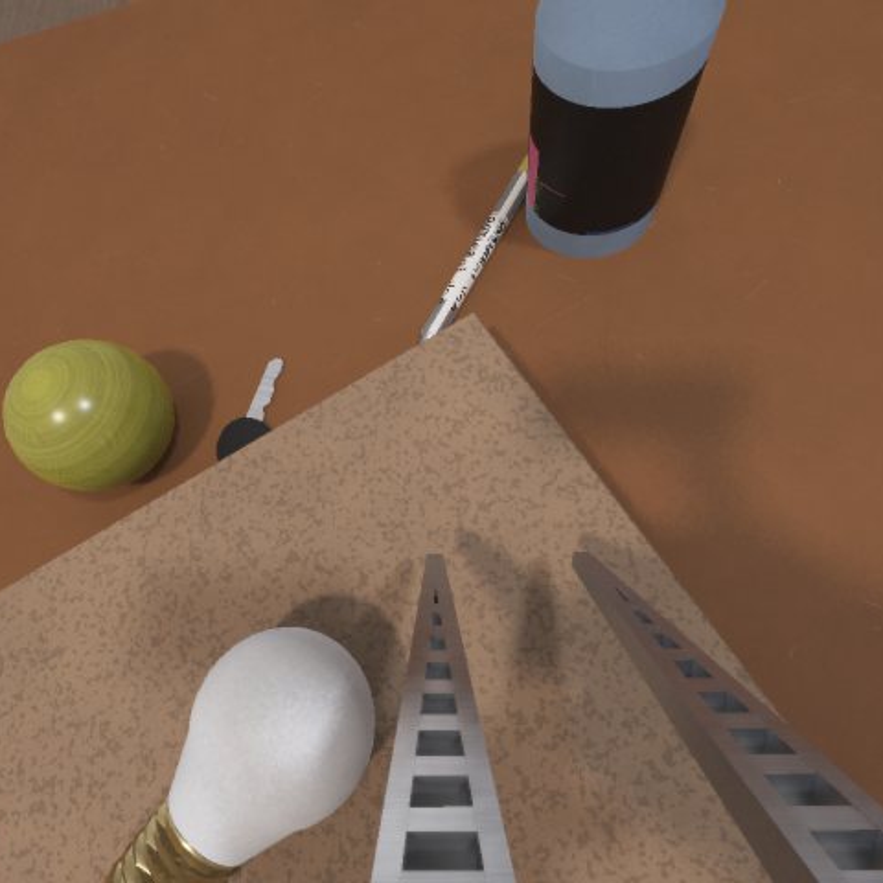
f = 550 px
**Could you estimate how far the box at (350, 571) is from the fingertips of the gripper?**
Estimated at 5.6 centimeters.

**If I wanted my jaws lined up with the key, how far would I slide sideways?**
Best guess: 9.3 centimeters left.

**Sideways move to line up with the bottle, please.**
Probably 4.1 centimeters right.

**does the gripper need to shift right to line up with the ball
True or false?**
False.

**Figure out whether the bulb lies left or right of the hand.**
Left, no doubt.

**Compute the lateral displacement of pixel (409, 269) from the center of the fingertips.**
2.2 centimeters left, more or less.

